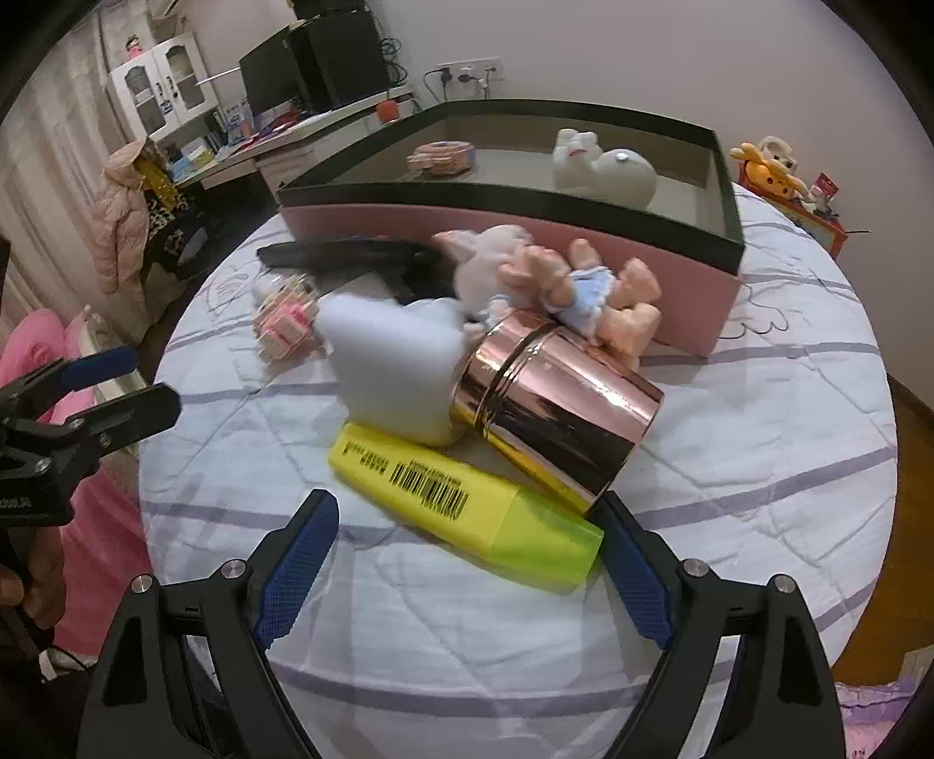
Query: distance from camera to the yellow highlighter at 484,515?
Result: 10.3 cm
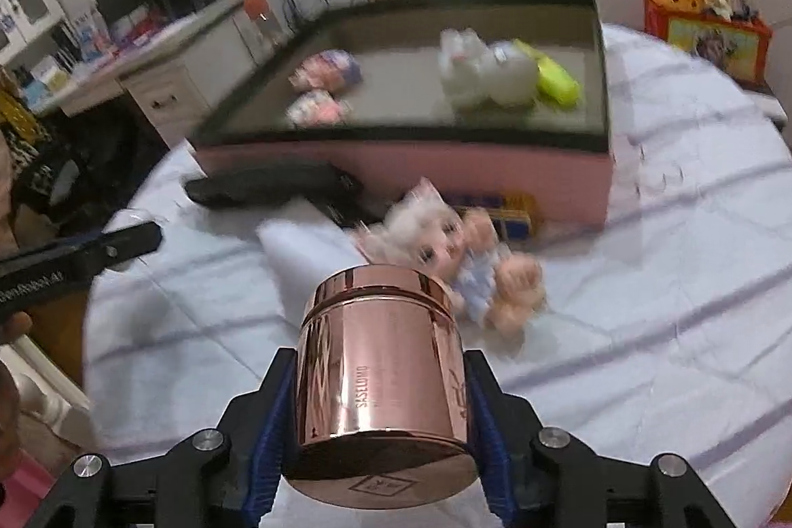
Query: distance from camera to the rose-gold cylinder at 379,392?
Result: 8.4 cm
